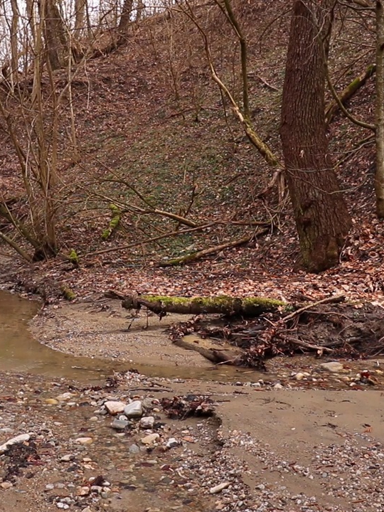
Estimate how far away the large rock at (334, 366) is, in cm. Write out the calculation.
Opposite edges: (320, 366), (344, 366)
Actual span ≈ 23.7 cm
Span in the image = 344 - 320 = 24 px
Focal length ≈ 620 px
Depth = focal length × actual span / span in the image = 620 × 23.7 / 24 = 612.2 cm
